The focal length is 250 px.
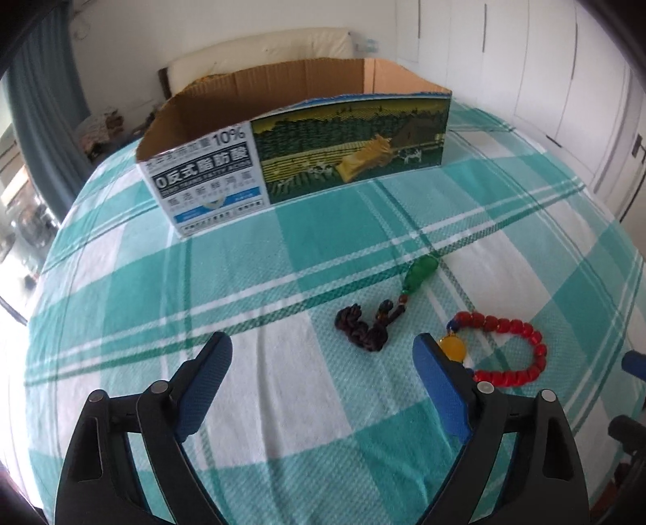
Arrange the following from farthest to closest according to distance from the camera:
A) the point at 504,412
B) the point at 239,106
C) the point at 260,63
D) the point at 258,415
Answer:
the point at 260,63, the point at 239,106, the point at 258,415, the point at 504,412

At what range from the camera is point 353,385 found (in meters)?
0.116

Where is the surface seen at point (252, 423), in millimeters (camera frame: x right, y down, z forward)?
(-35, 80, 106)

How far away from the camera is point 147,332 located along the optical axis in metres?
0.139

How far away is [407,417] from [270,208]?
181mm

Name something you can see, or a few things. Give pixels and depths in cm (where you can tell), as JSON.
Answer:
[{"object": "open cardboard box", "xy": [298, 158], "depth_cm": 17.6}, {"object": "dark braided cord", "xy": [380, 319]}, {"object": "red bead bracelet", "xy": [521, 347]}]

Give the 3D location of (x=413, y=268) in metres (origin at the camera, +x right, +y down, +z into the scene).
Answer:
(0.059, 0.001, 0.151)

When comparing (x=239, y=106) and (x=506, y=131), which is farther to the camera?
(x=506, y=131)

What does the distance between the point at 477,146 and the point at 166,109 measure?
0.407 meters

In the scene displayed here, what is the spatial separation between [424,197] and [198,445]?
244 mm

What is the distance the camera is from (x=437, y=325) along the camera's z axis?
0.131 meters

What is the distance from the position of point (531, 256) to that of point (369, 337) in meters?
0.161

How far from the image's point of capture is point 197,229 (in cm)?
19.1

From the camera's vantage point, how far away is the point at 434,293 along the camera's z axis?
14.4 centimetres

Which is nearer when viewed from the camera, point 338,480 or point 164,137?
point 338,480

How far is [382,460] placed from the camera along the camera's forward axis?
9.1 cm

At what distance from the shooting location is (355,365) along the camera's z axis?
123 mm

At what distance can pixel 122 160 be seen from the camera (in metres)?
0.363
